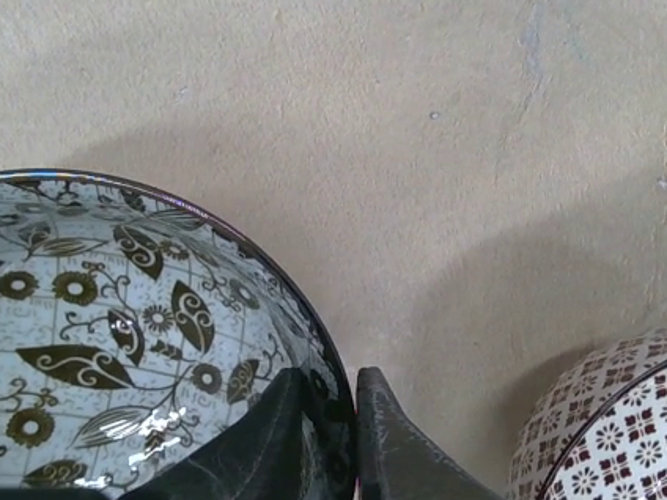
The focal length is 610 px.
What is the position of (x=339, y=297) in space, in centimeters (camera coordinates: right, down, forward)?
(0.2, 1.5, 18.5)

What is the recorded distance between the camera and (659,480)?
197 mm

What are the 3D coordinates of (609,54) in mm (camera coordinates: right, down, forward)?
(84, -59, 183)

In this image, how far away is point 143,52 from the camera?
0.550ft

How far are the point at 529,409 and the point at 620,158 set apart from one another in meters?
0.087

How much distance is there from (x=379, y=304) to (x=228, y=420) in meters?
0.058

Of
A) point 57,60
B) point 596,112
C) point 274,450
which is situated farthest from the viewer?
point 596,112

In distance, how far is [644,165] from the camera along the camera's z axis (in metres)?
0.191

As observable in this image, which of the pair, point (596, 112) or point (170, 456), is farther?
point (596, 112)

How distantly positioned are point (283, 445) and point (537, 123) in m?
0.132

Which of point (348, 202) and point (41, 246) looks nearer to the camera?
point (41, 246)

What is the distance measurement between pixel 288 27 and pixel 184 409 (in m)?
0.106

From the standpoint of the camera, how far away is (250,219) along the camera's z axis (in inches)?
7.01

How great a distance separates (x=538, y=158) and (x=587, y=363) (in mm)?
64

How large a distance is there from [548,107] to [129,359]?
0.456 ft

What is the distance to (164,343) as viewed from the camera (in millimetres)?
156

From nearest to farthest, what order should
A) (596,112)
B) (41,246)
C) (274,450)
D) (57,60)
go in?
1. (274,450)
2. (41,246)
3. (57,60)
4. (596,112)

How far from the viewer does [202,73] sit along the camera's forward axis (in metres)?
0.170

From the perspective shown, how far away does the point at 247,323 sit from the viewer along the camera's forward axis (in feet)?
0.499

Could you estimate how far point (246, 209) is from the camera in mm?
177

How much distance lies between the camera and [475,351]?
0.635 feet

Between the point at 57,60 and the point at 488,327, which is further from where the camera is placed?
the point at 488,327

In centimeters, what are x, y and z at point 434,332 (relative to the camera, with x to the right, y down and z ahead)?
(3.2, 2.6, 19.1)
